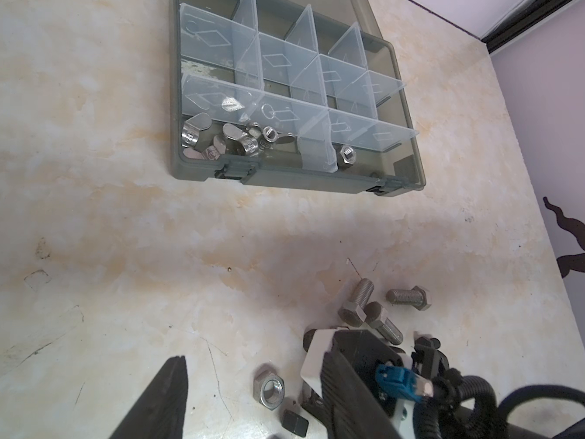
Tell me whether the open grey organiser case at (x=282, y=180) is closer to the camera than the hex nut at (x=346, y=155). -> yes
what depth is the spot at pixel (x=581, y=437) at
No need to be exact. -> Close to 0.14 m.
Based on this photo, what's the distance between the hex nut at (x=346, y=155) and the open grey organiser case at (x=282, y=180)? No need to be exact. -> Looks like 0.13 m.
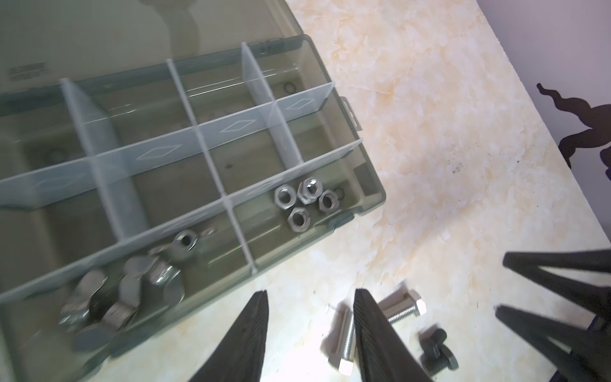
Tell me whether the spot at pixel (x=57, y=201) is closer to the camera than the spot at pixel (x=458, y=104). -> yes
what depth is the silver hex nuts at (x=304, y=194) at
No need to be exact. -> Close to 0.23 m.
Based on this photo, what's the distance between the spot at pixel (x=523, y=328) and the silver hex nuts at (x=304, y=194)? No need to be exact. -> Looks like 0.19 m.
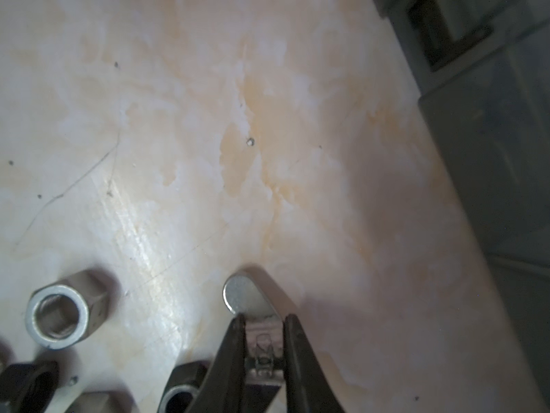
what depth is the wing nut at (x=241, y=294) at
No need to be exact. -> Close to 0.10 m.
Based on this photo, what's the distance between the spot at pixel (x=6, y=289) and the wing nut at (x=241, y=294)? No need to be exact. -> Looks like 0.10 m.
